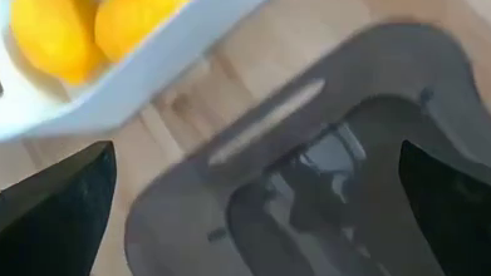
### How far do I shift left or right to line up with the dark grey bin at 320,190?
right: 0.036 m

### How far forward must the end effector still travel before its fingertips draw even with the dark grey bin at 320,190?
approx. 0.084 m

### wrist camera: gripper needs up or down to point at the dark grey bin at 320,190?
down

